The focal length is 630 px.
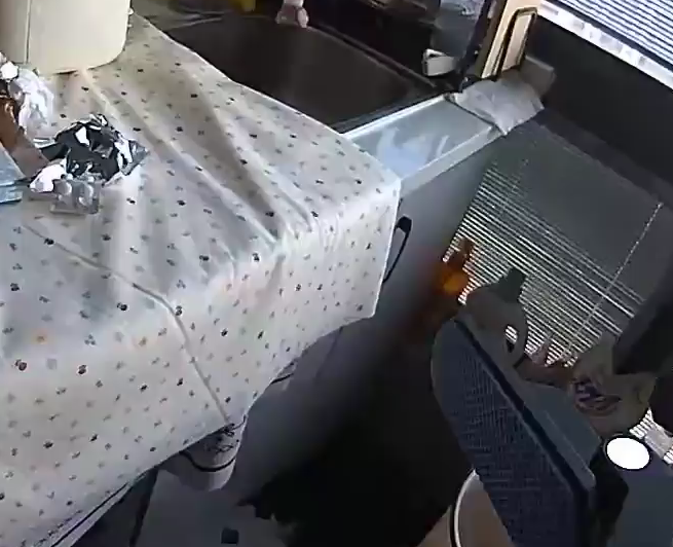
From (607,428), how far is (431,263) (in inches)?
19.30

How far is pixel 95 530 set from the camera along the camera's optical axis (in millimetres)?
716

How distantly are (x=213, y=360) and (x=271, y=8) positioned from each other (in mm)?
673

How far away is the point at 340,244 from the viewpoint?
0.63 metres

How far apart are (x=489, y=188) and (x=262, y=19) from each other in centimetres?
56.2

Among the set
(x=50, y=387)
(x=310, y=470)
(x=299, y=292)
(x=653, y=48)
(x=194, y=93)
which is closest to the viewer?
(x=50, y=387)

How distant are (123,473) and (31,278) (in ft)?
0.66

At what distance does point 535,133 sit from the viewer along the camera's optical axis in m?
1.13

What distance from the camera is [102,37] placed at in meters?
0.65

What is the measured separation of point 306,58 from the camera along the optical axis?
1.00 meters

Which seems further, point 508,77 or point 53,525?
point 508,77

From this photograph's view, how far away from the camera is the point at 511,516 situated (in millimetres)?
97

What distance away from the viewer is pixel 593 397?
44.61 inches

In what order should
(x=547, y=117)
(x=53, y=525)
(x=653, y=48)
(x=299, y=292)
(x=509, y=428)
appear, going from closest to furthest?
(x=509, y=428) < (x=53, y=525) < (x=299, y=292) < (x=653, y=48) < (x=547, y=117)

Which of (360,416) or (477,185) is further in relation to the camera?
(360,416)

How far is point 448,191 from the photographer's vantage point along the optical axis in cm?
93.0

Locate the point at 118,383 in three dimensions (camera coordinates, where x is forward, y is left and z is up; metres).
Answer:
(0.443, 0.155, -0.084)

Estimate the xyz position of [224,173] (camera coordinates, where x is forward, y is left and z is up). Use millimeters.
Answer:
(595, 107, 96)

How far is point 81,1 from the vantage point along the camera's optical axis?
593 mm

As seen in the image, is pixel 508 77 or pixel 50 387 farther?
pixel 508 77

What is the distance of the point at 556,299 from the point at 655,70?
0.48 m

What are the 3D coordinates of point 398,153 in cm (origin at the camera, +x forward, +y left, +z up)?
(74.1, -7.5, 13.9)

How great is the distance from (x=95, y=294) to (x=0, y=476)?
15.5 centimetres
